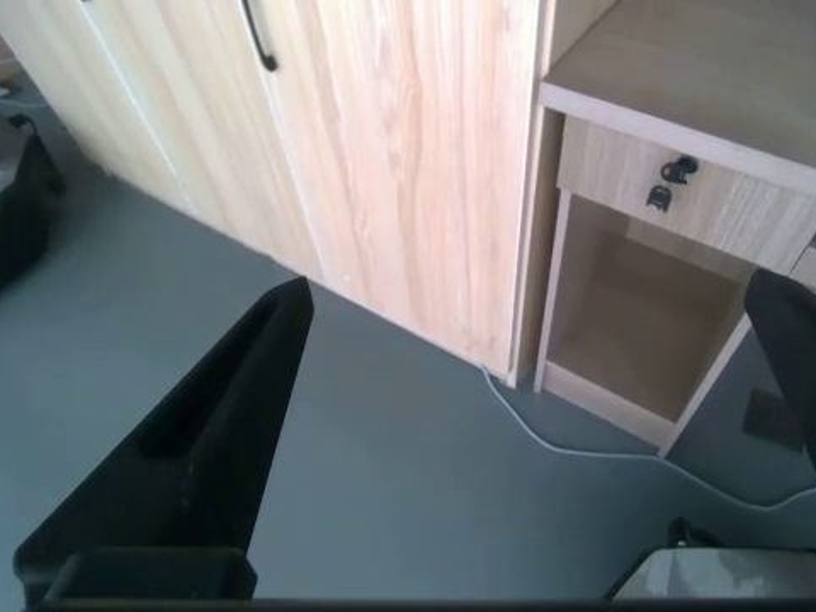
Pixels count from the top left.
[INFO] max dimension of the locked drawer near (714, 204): 285 millimeters.
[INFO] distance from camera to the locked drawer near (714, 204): 628 millimeters.
